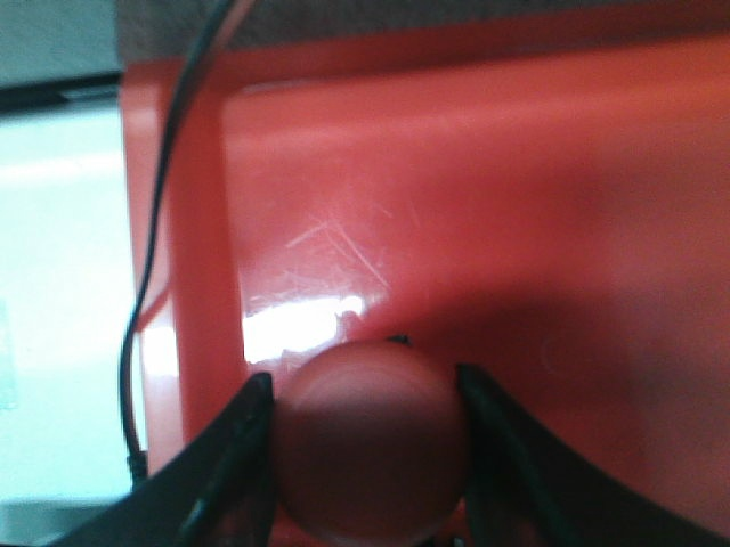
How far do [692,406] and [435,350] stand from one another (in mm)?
89

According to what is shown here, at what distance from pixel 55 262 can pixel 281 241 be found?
0.087m

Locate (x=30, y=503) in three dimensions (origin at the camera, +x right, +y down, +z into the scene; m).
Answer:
(-0.122, 0.089, 0.208)

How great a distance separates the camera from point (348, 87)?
0.677 ft

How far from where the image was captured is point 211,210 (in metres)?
0.199

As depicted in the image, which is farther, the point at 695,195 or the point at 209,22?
the point at 695,195

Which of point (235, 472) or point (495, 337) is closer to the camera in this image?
point (235, 472)

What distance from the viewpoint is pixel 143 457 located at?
0.640ft

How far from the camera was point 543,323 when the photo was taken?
19.9 cm

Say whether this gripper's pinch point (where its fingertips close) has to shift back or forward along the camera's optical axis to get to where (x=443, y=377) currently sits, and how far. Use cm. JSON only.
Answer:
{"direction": "back", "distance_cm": 1.9}

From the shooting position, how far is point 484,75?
0.203 metres

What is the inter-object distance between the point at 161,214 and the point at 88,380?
7.7 centimetres

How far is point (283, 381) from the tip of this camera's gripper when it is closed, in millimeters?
92

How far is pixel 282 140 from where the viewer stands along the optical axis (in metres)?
0.208

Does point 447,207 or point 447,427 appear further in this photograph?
point 447,207

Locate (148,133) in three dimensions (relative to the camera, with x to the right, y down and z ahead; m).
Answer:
(-0.068, -0.041, 0.181)

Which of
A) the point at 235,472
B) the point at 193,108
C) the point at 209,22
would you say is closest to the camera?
the point at 235,472

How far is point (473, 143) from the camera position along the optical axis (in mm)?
204

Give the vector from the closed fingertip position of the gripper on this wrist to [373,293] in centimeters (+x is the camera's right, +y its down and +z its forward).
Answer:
(0.1, -2.0, 8.6)

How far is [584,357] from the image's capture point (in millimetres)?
197

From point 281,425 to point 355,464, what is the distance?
14 mm

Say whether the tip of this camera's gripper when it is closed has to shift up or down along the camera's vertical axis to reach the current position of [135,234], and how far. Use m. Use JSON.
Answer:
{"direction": "up", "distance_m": 0.040}

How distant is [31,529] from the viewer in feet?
0.676

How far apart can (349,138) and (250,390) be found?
0.425 feet

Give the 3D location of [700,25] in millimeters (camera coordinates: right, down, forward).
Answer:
(114, -79, 190)

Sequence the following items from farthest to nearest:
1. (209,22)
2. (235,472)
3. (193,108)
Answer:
(193,108) → (209,22) → (235,472)
